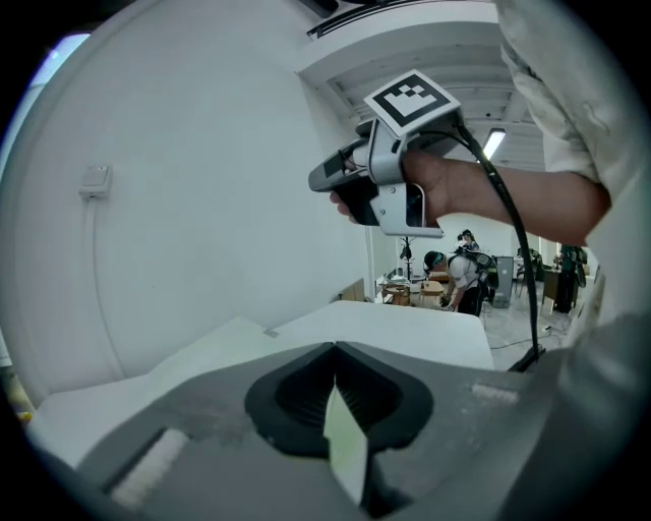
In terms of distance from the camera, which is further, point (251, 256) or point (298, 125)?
point (298, 125)

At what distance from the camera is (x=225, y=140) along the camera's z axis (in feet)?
1.387

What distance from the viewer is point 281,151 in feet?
2.161

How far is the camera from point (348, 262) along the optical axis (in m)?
1.292

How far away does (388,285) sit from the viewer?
2.307m

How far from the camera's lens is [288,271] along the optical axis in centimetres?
72.3

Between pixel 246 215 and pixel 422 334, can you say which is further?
pixel 246 215

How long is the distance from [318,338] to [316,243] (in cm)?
59.0

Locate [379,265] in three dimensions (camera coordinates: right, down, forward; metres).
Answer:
(0.933, 0.020, 2.788)

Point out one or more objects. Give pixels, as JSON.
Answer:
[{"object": "thin pale green sheet", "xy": [343, 448]}]

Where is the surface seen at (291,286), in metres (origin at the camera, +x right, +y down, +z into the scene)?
(-0.188, 0.110, 0.735)

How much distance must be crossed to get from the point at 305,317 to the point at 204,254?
1.468 ft

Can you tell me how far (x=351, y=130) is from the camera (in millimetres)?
1422

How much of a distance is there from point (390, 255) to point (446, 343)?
344.9 cm

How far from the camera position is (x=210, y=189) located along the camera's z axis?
1.351ft

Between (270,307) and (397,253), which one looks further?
(397,253)

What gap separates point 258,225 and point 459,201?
0.635 meters

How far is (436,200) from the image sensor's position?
13.0 cm
